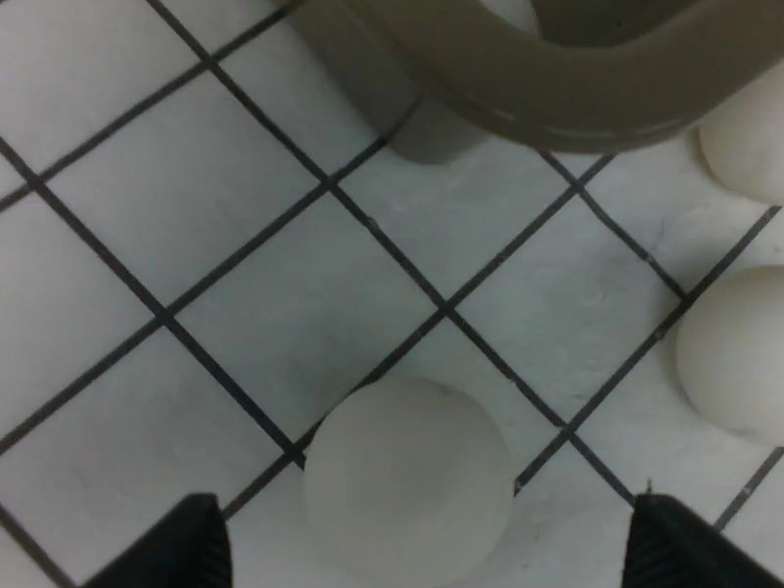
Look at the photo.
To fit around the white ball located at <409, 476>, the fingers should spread 38 mm.
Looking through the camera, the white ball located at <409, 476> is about 156 mm away.
